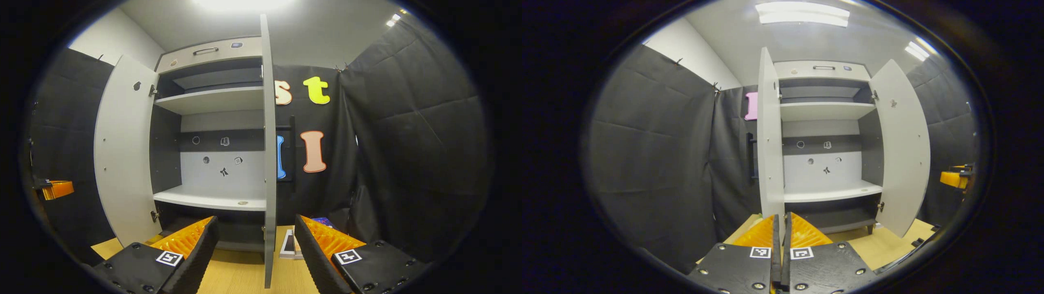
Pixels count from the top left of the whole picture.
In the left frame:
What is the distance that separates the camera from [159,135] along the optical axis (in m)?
0.59

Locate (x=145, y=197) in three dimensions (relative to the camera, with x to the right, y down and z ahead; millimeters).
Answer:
(-456, 222, 450)

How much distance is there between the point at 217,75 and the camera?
25.71 inches

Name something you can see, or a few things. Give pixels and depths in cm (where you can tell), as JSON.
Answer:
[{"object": "wooden floor", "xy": [236, 285]}, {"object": "flat packet", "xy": [290, 246], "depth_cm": 62.3}]

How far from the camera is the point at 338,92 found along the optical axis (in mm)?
1073

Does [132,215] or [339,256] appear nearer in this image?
[339,256]

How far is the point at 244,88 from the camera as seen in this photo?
511 mm

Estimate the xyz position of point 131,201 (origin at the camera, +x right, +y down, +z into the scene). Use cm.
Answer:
(-46.1, 21.3, 37.1)

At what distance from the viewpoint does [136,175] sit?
16.80 inches

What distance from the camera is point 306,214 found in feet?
3.28

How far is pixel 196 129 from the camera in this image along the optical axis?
0.78m

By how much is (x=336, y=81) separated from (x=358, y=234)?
133.1cm

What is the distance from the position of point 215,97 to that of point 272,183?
48.5 cm

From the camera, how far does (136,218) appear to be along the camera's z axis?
0.37 metres

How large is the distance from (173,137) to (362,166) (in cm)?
116.2

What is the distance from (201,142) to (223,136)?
0.422 ft

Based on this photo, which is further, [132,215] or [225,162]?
[225,162]

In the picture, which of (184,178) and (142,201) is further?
(184,178)
